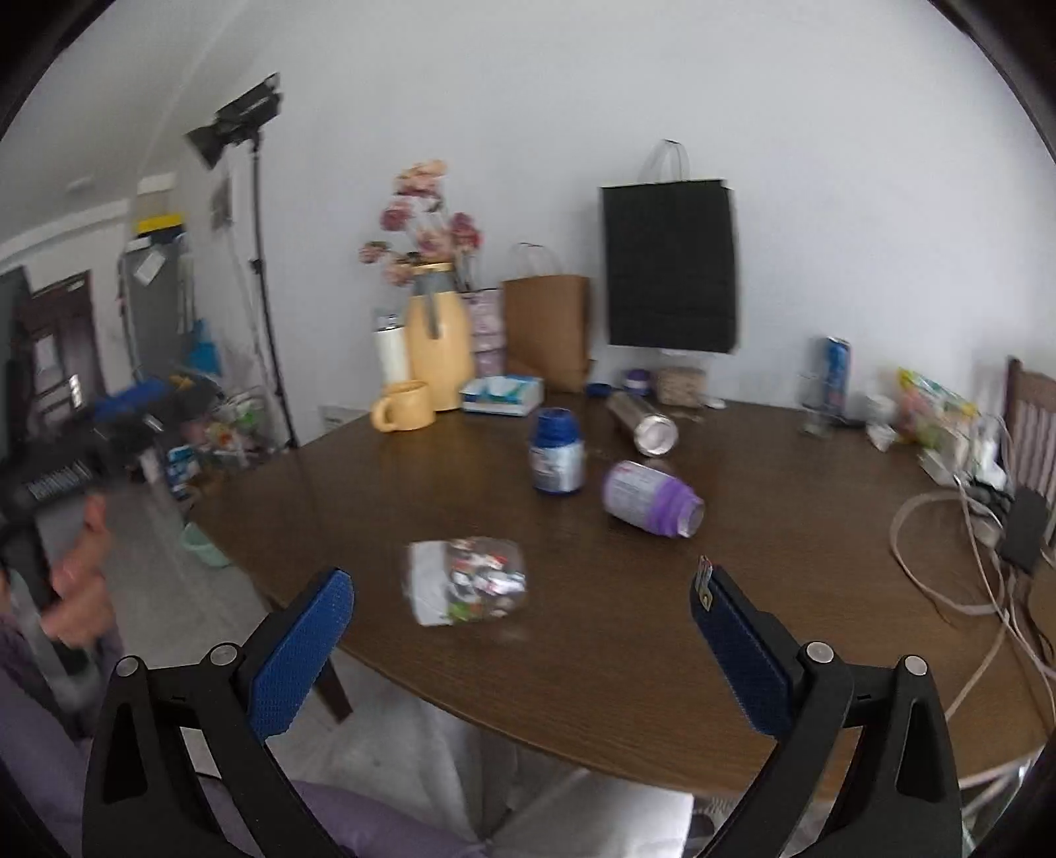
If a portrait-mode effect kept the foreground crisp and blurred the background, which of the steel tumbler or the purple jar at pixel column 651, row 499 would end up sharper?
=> The purple jar.
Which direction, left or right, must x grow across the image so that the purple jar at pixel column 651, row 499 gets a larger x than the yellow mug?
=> Right.
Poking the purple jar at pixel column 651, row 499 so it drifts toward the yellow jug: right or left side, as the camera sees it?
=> Right.
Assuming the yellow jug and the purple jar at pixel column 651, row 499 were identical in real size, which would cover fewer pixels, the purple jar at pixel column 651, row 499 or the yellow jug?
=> The yellow jug.
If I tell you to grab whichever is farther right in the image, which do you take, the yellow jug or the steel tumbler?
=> The steel tumbler.
